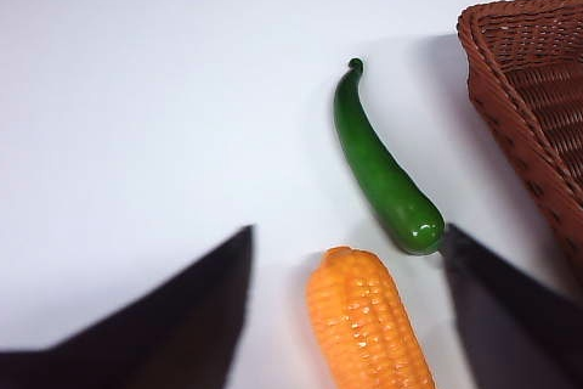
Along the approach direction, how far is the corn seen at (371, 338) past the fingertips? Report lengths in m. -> 0.100 metres.
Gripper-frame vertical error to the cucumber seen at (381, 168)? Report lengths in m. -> Down 0.073 metres.
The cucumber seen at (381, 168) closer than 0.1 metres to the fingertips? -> No.
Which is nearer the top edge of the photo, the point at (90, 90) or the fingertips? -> The point at (90, 90).
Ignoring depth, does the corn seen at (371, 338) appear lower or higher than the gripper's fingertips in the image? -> Lower.
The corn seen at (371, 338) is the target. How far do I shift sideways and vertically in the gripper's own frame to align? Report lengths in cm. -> Right 1.1 centimetres, down 11.5 centimetres.
